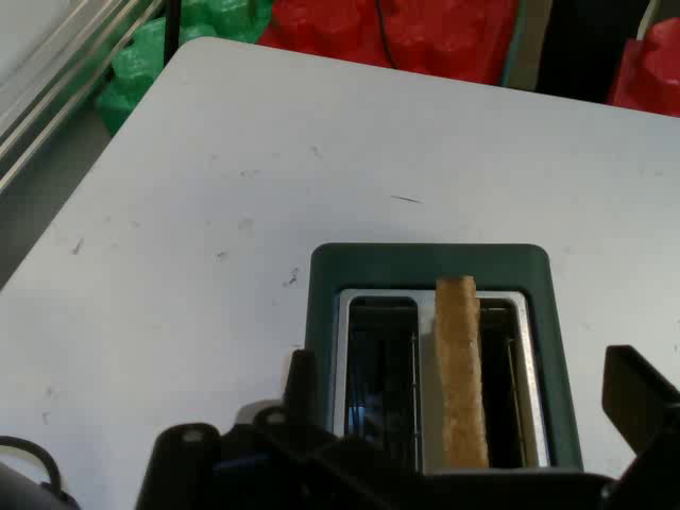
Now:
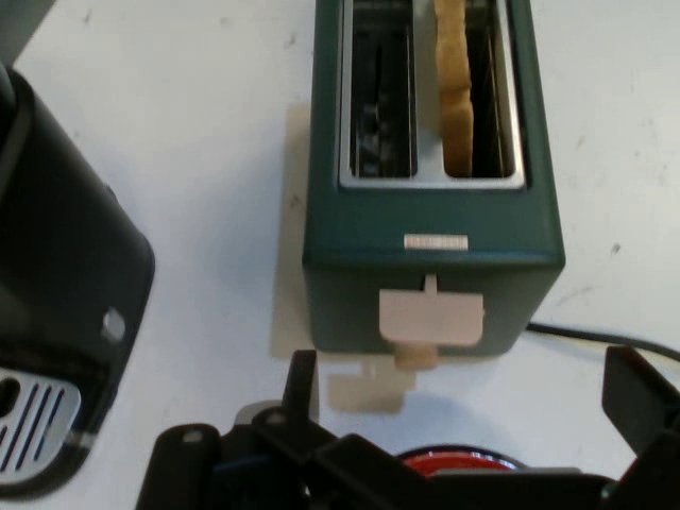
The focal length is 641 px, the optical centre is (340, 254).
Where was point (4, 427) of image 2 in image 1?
out of view
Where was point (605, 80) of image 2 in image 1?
[642, 335]
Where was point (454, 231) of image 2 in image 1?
out of view
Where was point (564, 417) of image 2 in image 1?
out of view
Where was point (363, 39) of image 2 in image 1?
[363, 333]
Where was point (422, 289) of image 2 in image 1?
out of view
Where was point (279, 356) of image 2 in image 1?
out of view
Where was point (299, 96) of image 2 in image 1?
[297, 344]
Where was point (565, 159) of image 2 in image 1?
[604, 438]
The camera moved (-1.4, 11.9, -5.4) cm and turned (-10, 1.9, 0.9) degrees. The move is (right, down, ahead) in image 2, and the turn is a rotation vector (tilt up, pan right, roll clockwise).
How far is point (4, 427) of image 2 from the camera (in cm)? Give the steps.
Match in image 1: out of view, so can't triangulate
Estimated depth ≈ 40.8 cm
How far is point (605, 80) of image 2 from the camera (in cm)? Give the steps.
Match in image 1: (642, 335)
Lens distortion: small
With the camera's turn undone = (642, 335) rotated by (10, -1.9, -0.9) degrees = (615, 218)
Disparity in y = 218 − 80 = 138 px
Pixels from centre = 218 − 254 = -36 px
Depth = (focal length × move down − pixels from centre × move ahead) ÷ disparity = (641 × 11.9 − (-36) × (-5.4)) ÷ 138 = (7627.9 − 194.4) ÷ 138 = 7433.5 ÷ 138 = 53.9 cm
